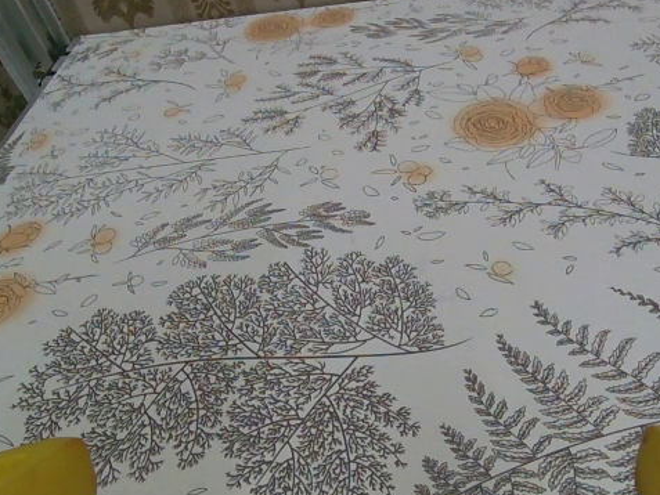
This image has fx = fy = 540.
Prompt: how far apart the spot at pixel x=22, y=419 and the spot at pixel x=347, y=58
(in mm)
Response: 253

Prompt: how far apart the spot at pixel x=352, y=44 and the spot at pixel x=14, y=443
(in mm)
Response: 277

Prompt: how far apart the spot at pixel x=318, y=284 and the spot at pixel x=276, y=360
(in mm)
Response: 36

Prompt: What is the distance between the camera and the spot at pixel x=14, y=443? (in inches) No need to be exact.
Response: 7

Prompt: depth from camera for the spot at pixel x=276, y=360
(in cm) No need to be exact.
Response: 19

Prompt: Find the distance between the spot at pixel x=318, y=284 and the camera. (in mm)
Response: 213

